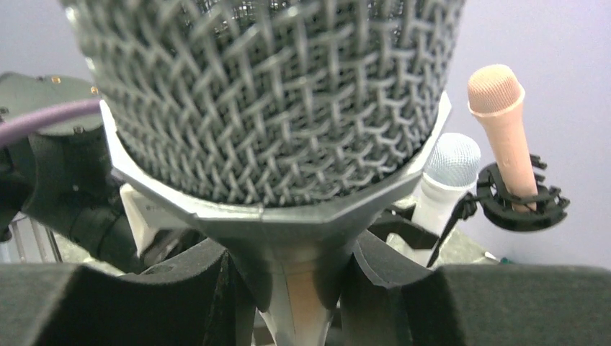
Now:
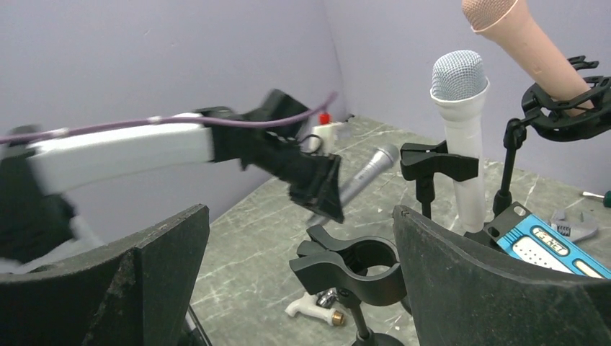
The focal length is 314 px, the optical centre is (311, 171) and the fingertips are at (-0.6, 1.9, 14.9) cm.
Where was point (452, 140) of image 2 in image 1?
[422, 214]
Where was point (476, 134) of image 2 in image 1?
[445, 216]
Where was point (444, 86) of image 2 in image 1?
[438, 168]
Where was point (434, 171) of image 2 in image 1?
[393, 231]
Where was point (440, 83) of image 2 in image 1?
[437, 164]
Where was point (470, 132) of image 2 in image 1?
[441, 214]
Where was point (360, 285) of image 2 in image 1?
out of view
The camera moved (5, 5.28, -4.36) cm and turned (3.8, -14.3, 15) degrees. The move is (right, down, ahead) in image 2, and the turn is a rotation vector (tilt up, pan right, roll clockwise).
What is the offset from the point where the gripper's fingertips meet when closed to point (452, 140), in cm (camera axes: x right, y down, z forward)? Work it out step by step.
Same point in image 1: (422, 214)
Lens distortion: small
Corrected for the turn = (422, 214) rotated by (-3.8, 14.3, -15) degrees = (534, 197)
Shift in x = 534 - 452 = 82 px
Pixels from centre = 534 - 311 = 223 px
Depth = (focal length · move right - pixels from centre · move ahead) / shift = (314 · 5 - 223 · (-4.36)) / 82 = (1570 - (-972.28)) / 82 = 2542.28 / 82 = 31.0 cm
Right of the camera ≈ 14.1 cm
Down from the camera ≈ -3.0 cm
From the fingertips = (right, down, depth) - fingertips = (14.1, -3.0, 31.0) - (-0.6, 1.9, 14.9) = (14.7, -4.9, 16.1) cm
Would the fingertips close on that exact spot? no
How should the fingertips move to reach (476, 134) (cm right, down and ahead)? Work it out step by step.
Same point in image 1: (445, 216)
Lens distortion: small
Corrected for the turn = (445, 216) rotated by (-3.8, 14.3, -15) degrees = (564, 192)
Shift in x = 564 - 476 = 88 px
Pixels from centre = 564 - 311 = 253 px
Depth = (focal length · move right - pixels from centre · move ahead) / shift = (314 · 5 - 253 · (-4.36)) / 88 = (1570 - (-1103.08)) / 88 = 2673.08 / 88 = 30.4 cm
Right of the camera ≈ 16.2 cm
Down from the camera ≈ -3.6 cm
From the fingertips = (right, down, depth) - fingertips = (16.2, -3.6, 30.4) - (-0.6, 1.9, 14.9) = (16.8, -5.5, 15.5) cm
Would the fingertips close on that exact spot? no
